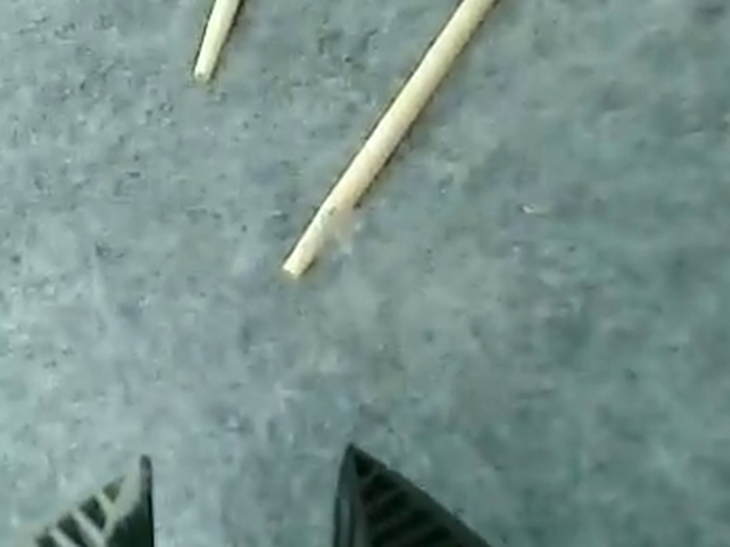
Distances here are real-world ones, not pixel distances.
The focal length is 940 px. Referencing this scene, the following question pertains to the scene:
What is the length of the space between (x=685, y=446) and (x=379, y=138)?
0.07 m

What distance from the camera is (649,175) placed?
0.16 m

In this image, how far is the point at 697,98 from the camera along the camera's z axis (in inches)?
6.55

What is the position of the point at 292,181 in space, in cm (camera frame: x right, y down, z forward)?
(-1.3, -1.7, 17.3)

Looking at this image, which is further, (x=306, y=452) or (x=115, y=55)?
(x=115, y=55)

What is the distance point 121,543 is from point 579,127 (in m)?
0.10

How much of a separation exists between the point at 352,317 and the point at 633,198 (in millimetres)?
49

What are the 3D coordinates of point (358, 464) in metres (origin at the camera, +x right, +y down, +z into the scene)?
(-0.001, 0.025, 0.125)

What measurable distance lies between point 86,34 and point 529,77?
0.304 feet

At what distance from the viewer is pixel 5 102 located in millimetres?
194

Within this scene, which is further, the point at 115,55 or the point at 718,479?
the point at 115,55

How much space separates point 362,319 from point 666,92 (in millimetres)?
63

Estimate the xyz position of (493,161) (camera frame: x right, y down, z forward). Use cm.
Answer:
(2.2, -1.9, 16.8)

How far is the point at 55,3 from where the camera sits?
0.20 meters

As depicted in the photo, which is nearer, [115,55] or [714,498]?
[714,498]

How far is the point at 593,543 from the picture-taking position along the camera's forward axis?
0.462 ft

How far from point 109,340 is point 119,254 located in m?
0.02

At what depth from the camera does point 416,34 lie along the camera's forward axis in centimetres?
18.2

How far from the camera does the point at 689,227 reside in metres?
0.16

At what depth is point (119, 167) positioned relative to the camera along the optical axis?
0.18 metres

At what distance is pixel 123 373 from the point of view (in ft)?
0.54
